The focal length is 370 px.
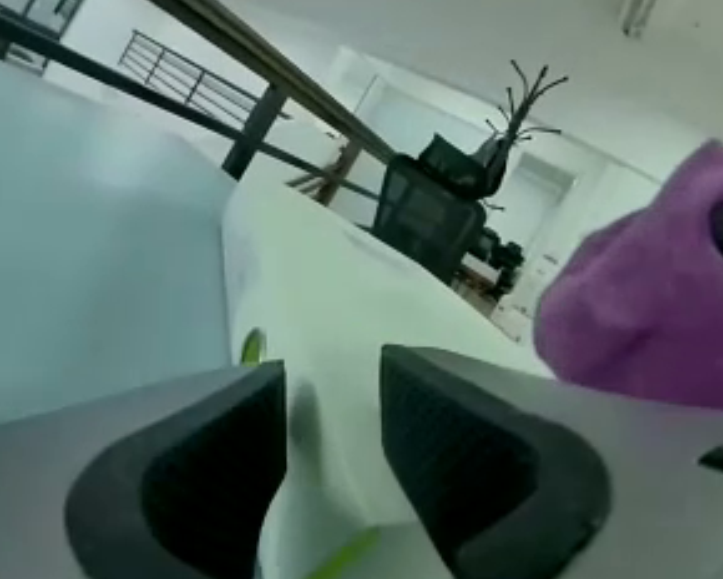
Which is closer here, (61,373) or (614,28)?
(61,373)

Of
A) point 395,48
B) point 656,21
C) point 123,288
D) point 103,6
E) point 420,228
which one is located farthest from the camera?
point 103,6

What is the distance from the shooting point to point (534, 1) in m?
2.764

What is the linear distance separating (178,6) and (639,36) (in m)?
4.009

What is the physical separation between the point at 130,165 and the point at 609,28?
13.484 feet

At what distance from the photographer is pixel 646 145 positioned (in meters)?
2.799

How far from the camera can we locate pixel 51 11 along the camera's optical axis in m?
3.955

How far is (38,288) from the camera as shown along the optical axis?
0.498 ft

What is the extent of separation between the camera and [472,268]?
1.898m

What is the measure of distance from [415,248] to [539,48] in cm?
294.0

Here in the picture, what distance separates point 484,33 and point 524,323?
2915 millimetres

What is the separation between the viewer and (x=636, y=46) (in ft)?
8.462

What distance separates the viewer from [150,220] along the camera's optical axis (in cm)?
28.7

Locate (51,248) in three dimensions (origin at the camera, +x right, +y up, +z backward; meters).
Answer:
(-0.175, 0.012, -0.178)

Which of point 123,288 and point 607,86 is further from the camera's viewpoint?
point 607,86

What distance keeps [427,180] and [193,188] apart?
1.117 metres

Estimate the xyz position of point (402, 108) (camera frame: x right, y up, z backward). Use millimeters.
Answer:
(623, 2549, -4942)

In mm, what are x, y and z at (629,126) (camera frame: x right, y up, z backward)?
(2477, 1310, -2812)

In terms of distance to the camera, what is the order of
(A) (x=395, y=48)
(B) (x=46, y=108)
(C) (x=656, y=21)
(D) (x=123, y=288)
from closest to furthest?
(D) (x=123, y=288) < (B) (x=46, y=108) < (C) (x=656, y=21) < (A) (x=395, y=48)

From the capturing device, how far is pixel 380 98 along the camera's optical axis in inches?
196.21

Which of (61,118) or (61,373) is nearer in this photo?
(61,373)

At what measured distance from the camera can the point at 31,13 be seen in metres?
3.764

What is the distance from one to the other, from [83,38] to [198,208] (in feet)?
23.382
